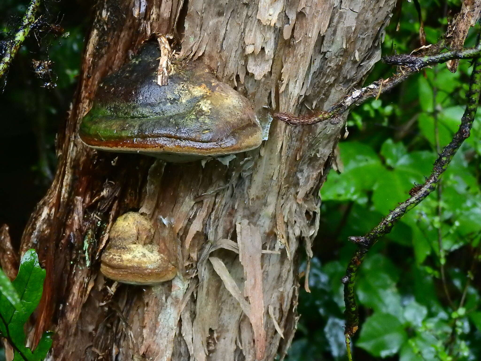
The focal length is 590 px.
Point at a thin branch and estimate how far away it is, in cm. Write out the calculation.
Pixel: (440, 191)
Endpoints: (434, 69), (451, 306)
Apparent span = √((451 − 434)² + (306 − 69)²) = 238 px
Actual span ≈ 30.5 cm
Depth = focal length × actual span ÷ apparent span = 590 × 30.5 ÷ 238 = 75.6 cm
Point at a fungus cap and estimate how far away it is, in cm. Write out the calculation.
Pixel: (168, 113)
Endpoints: (92, 106), (258, 122)
Apparent span = √((258 − 92)² + (122 − 106)²) = 167 px
Actual span ≈ 13.8 cm
Depth = focal length × actual span ÷ apparent span = 590 × 13.8 ÷ 167 = 48.8 cm
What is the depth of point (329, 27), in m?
0.515
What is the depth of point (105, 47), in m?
0.549
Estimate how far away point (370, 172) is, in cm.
74.8
